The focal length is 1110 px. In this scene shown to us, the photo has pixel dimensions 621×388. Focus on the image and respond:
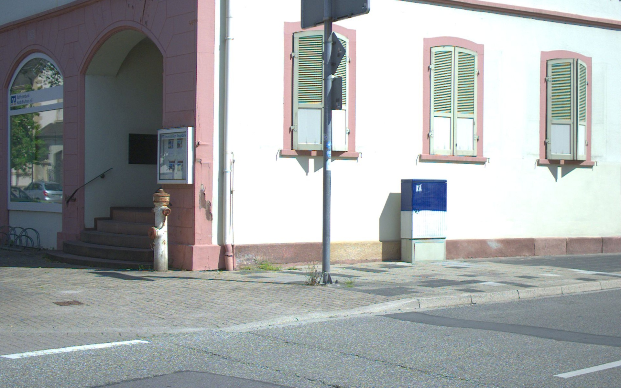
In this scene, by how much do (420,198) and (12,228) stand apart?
9341 mm

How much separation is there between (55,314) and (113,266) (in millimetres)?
5096

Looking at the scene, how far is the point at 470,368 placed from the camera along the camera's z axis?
9.37m

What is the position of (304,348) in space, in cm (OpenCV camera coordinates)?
(-4, 148, 1041)

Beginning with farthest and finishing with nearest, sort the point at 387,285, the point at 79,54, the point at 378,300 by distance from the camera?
the point at 79,54
the point at 387,285
the point at 378,300

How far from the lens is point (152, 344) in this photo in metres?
10.5

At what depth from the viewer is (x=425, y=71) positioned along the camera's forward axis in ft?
61.8

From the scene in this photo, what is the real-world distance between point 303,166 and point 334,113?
953mm

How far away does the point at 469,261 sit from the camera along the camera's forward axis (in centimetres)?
1942

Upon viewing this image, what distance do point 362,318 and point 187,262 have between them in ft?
16.6

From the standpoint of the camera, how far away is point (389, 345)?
35.0 ft

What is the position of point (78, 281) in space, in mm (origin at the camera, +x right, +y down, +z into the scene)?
(-3241, 1273, 15593)

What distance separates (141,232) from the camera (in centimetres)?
1834

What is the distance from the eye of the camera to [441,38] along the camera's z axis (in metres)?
19.1

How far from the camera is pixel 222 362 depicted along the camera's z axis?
9.50 meters

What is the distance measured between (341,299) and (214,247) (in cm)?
354

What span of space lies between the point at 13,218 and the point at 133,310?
11729mm

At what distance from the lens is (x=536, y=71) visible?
801 inches

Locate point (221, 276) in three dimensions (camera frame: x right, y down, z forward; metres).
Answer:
(-1.27, 1.25, 16.09)

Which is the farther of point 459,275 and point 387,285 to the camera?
point 459,275

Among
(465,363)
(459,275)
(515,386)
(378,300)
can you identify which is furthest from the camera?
(459,275)

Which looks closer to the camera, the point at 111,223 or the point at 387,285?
the point at 387,285
